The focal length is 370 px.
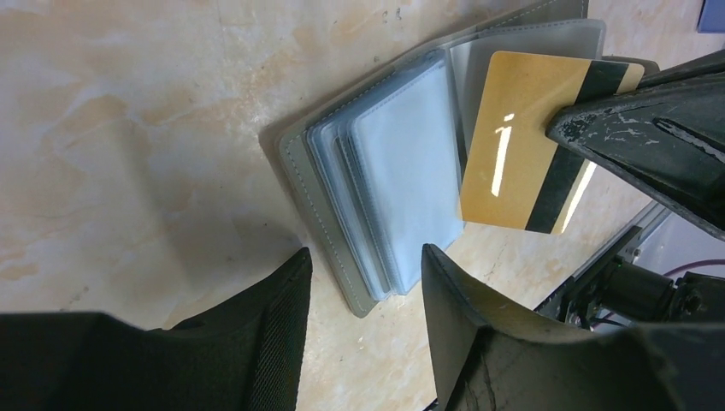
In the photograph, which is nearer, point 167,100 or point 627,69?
point 167,100

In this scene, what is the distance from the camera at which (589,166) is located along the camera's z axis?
0.525 feet

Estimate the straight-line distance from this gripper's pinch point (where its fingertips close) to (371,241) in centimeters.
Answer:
0.7

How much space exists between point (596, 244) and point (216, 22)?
441 millimetres

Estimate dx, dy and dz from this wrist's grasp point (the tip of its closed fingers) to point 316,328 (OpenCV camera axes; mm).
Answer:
(-24, 38, 23)

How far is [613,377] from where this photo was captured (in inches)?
1.48

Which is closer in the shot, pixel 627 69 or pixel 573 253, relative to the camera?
pixel 627 69

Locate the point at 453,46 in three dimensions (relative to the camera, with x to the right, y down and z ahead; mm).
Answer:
(36, -67, 154)

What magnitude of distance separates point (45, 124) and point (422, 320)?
0.663 ft

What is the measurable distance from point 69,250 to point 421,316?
0.181m

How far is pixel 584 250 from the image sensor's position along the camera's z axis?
39.2cm

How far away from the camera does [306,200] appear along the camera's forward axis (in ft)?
0.463

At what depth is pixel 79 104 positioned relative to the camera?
0.091 m

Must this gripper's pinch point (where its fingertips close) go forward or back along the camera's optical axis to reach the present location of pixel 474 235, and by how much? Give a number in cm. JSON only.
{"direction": "forward", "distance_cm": 8.5}

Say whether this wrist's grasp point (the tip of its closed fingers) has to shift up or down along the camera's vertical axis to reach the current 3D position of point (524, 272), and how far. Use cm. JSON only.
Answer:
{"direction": "down", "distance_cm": 3.7}

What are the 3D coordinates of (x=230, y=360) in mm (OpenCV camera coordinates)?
(-22, 24, 58)

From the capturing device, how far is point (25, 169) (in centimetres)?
8.8

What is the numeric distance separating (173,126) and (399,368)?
0.634 feet

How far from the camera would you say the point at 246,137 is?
12.0 cm

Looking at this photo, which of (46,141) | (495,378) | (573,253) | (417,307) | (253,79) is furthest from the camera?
(573,253)

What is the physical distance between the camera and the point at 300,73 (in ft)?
0.409

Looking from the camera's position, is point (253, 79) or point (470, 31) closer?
point (253, 79)

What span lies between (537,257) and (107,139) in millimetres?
310

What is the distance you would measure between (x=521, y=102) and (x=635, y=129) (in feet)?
0.141

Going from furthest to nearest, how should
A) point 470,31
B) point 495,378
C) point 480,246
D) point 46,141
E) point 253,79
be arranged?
point 480,246, point 470,31, point 253,79, point 46,141, point 495,378

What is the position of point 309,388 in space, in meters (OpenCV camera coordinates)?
(-0.029, 0.091, 0.183)

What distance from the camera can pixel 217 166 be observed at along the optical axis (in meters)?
0.118
